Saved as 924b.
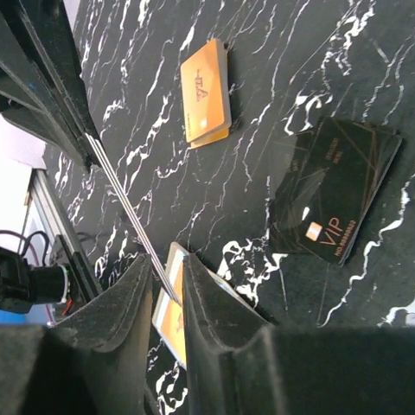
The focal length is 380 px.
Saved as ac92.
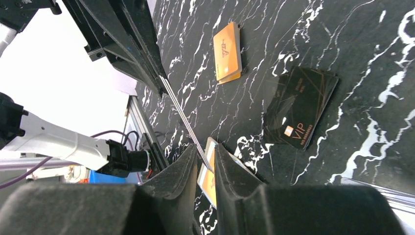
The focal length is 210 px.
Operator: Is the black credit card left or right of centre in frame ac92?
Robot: right
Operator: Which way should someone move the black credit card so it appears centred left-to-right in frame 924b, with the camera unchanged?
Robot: left
